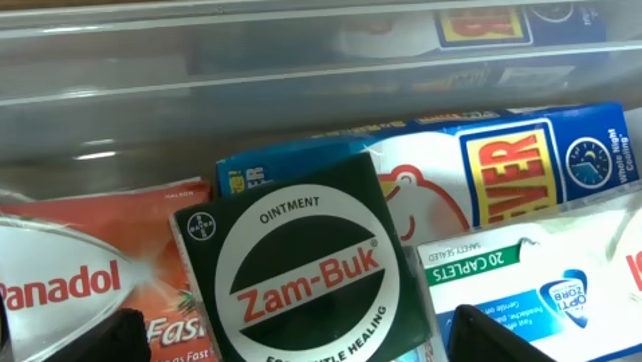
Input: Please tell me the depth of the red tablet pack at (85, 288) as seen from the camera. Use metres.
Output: About 0.124 m.
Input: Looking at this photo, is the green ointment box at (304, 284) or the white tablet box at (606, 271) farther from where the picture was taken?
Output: The white tablet box.
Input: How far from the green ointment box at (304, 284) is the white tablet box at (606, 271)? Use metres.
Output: About 0.096 m.
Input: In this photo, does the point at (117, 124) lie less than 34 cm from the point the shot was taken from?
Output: Yes.
